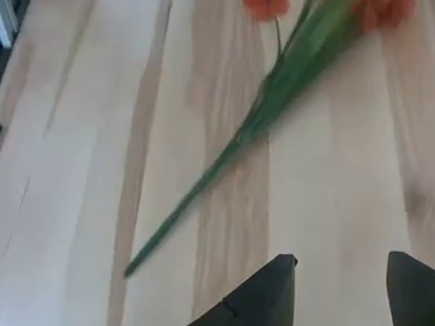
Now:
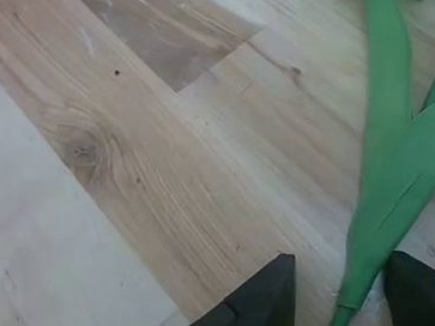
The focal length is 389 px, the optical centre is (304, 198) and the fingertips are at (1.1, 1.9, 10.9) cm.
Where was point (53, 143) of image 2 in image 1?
[404, 188]
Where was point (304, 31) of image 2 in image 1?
out of view
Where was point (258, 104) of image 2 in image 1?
out of view
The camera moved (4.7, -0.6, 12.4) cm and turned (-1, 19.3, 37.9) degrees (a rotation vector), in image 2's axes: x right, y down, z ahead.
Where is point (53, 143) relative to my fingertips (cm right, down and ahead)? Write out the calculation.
In image 1: (404, 188)
Lens distortion: small
Corrected for the turn = (404, 188) rotated by (1, -19.3, -37.9) degrees = (251, 165)
Shift in x = 251 - 53 = 198 px
Pixels from centre = 251 - 304 = -53 px
Depth = (focal length * move right - pixels from centre * move ahead) / shift = (389 * 4.7 - (-53) * 12.4) / 198 = (1828.3 - (-657.2)) / 198 = 2485.5 / 198 = 12.6 cm
Right of the camera = (x - centre x) * depth / focal length = (53 - 304) * 12.6 / 389 = -8.1 cm
Down from the camera = (y - centre y) * depth / focal length = (143 - 198) * 12.6 / 389 = -1.8 cm
From the fingertips = (right, down, depth) - fingertips = (-8.1, -1.8, 12.6) - (1.1, 1.9, 10.9) = (-9.2, -3.7, 1.7) cm
Between the fingers? no
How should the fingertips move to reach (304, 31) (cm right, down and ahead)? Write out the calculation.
In image 1: out of view, so can't triangulate
Depth: about 13.0 cm
Right of the camera = (x - centre x) * depth / focal length = (304 - 304) * 13.0 / 389 = 0.0 cm
Down from the camera = (y - centre y) * depth / focal length = (31 - 198) * 13.0 / 389 = -5.6 cm
From the fingertips = (right, down, depth) - fingertips = (0.0, -5.6, 13.0) - (1.1, 1.9, 10.9) = (-1.1, -7.5, 2.1) cm
Between the fingers? no
